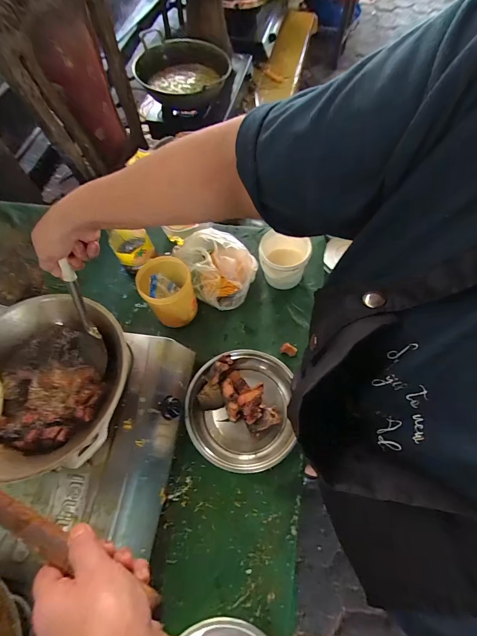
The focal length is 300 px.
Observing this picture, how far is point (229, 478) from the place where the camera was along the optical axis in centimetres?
62.5

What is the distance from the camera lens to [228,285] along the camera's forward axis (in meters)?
0.803

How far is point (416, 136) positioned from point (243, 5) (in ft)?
6.878

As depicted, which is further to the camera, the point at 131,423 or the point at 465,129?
the point at 131,423

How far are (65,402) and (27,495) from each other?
16.5 cm

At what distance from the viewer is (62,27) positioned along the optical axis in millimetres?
806

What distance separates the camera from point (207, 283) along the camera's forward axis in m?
0.794

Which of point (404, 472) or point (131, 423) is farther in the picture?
point (131, 423)

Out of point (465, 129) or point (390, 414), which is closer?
point (465, 129)

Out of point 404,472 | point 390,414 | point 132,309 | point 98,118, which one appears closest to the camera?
point 404,472

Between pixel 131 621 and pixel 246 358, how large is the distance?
0.537m

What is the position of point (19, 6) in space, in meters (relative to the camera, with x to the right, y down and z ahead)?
(-0.531, -0.756, 0.724)

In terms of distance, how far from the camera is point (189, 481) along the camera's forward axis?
0.619 meters

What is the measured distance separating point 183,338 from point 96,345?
0.226m

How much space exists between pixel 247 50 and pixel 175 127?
0.775m

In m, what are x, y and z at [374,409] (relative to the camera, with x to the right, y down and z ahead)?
(0.102, 0.068, 0.223)

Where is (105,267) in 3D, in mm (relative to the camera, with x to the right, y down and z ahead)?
(-386, -148, 867)

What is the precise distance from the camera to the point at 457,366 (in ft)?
0.532

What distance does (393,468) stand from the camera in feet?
0.577

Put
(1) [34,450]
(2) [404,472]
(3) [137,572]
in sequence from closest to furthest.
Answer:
(2) [404,472]
(3) [137,572]
(1) [34,450]

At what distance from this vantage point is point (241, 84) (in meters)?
1.508

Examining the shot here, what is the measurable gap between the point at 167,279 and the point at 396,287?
0.623m

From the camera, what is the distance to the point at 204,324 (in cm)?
78.4
